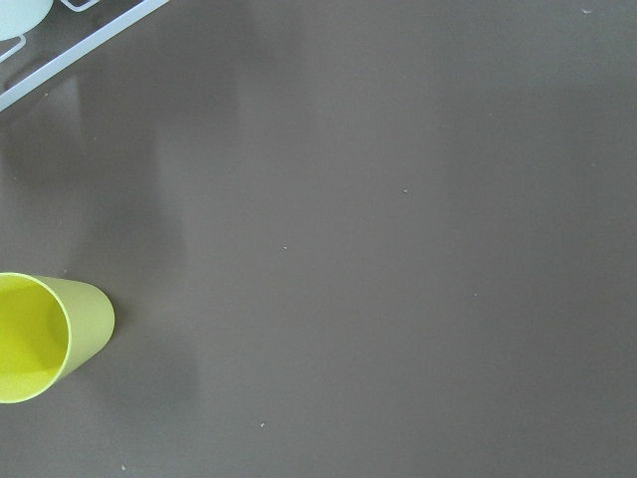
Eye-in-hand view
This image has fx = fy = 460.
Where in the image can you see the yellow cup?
<40, 334>
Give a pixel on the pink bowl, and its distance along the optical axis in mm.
can't see any pink bowl
